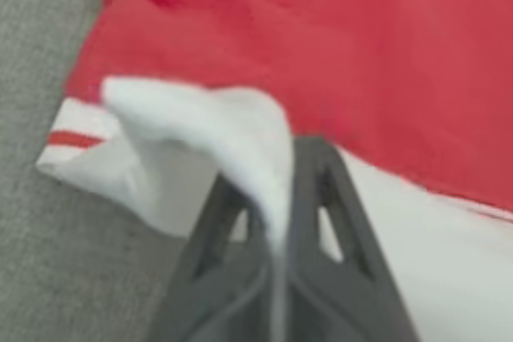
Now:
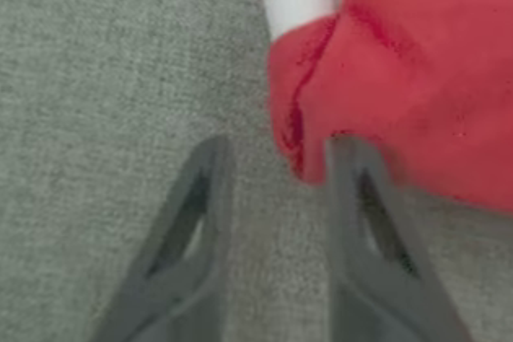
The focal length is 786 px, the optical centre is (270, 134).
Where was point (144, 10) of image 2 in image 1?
out of view
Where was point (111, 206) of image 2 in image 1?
out of view
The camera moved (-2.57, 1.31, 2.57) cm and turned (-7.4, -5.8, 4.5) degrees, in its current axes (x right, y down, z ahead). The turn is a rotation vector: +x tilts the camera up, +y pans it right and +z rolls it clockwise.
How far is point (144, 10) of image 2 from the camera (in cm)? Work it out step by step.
Same point in image 1: out of view, so can't triangulate
Estimated depth: about 14.5 cm
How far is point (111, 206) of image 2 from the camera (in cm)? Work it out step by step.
Same point in image 1: out of view, so can't triangulate
Estimated depth: about 12.6 cm
